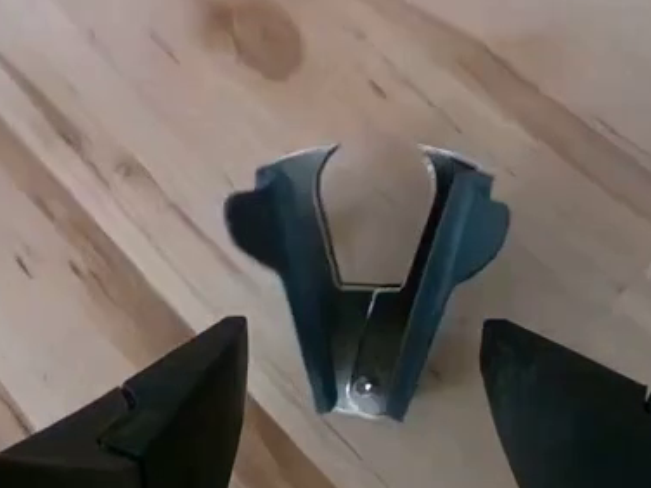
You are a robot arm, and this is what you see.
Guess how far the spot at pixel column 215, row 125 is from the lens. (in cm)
15 centimeters
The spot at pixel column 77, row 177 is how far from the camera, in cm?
16 centimeters
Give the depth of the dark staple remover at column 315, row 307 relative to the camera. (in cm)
11 centimeters
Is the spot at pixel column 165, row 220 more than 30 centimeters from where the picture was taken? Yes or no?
no
